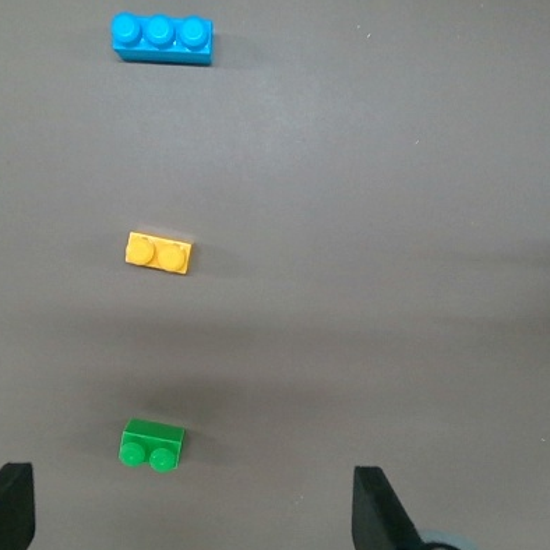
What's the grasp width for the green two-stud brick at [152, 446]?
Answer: Roughly 2.5 inches.
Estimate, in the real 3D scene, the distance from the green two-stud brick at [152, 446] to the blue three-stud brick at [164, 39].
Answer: About 16.0 inches.
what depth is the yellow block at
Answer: Looks like 21.0 inches.
